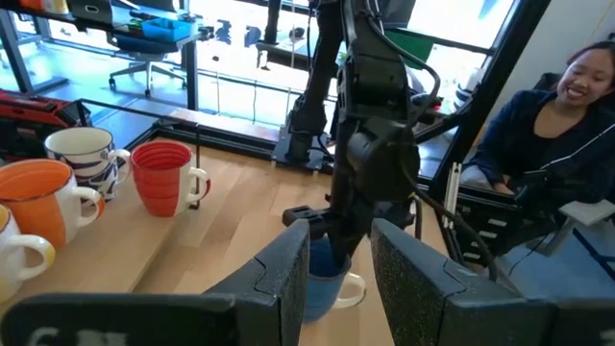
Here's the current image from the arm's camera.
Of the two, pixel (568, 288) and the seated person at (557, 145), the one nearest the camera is the seated person at (557, 145).
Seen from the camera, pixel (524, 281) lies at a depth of 1.82 m.
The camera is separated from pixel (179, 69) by 3.18 m.
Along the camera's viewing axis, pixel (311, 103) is 0.67 m out.
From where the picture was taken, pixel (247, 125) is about 0.88 m away.
